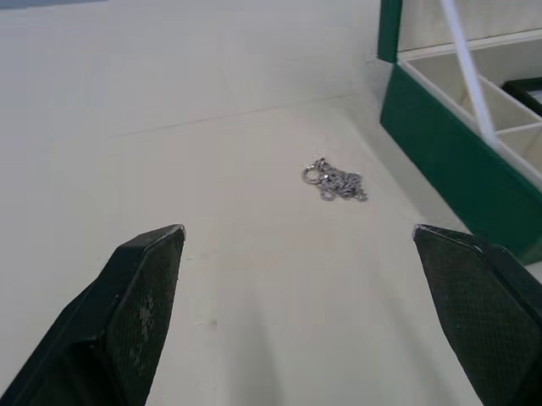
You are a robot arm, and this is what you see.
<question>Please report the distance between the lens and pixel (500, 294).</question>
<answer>Around 64 mm.</answer>
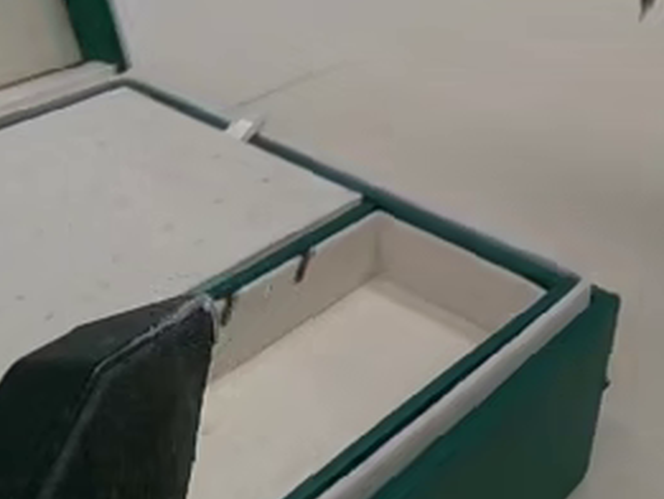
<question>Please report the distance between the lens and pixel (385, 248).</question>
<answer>Around 244 mm.</answer>
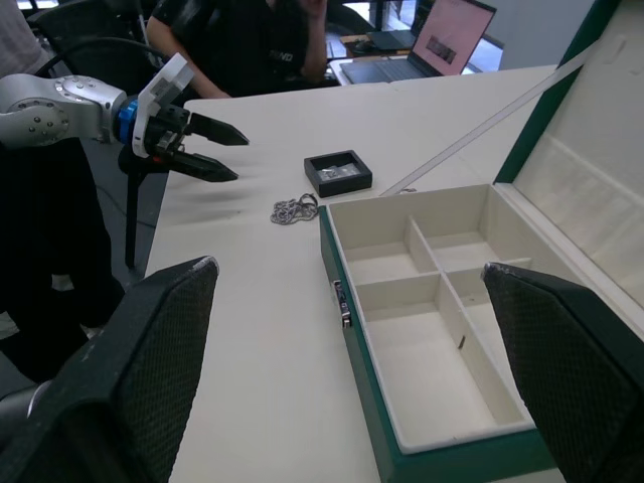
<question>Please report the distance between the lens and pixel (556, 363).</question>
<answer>Around 73 mm.</answer>
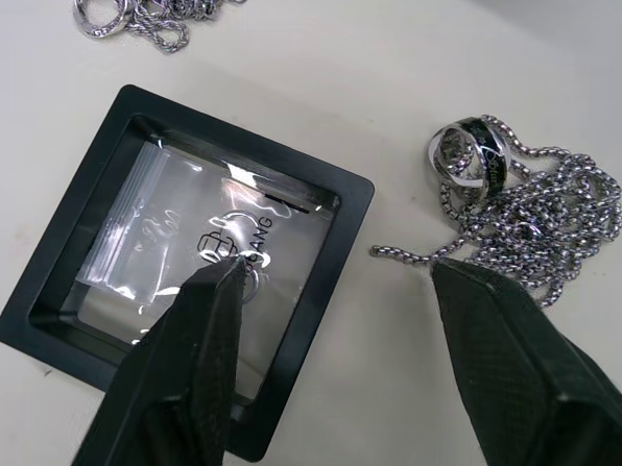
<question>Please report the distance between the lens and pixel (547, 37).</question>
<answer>Around 122 mm.</answer>
